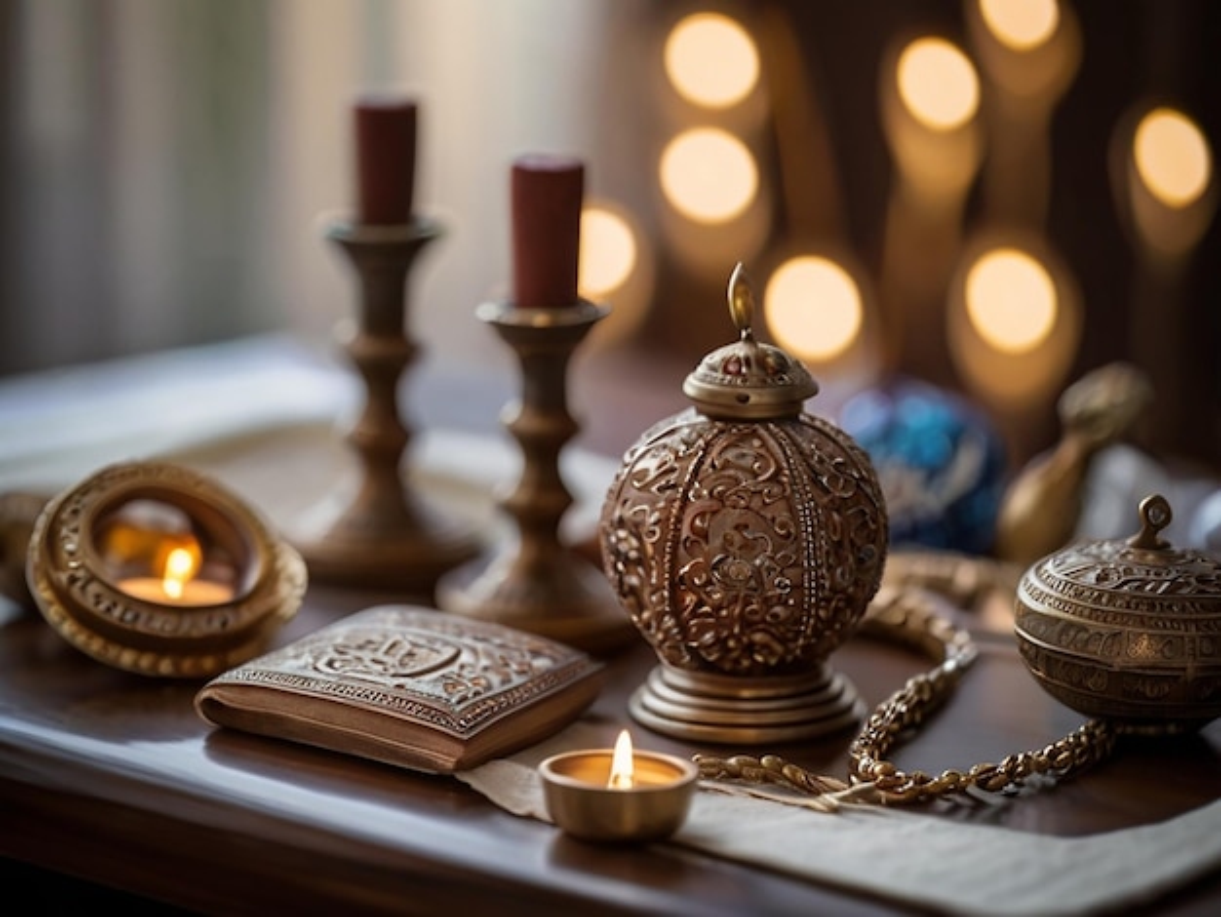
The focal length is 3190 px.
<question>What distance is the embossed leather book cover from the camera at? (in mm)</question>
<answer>approx. 1113 millimetres</answer>
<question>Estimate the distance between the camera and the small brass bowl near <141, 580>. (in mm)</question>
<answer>approx. 1242 millimetres</answer>
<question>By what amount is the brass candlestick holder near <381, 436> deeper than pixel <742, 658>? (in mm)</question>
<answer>approx. 205 millimetres</answer>
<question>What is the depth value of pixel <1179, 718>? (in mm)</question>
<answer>approx. 1106 millimetres</answer>
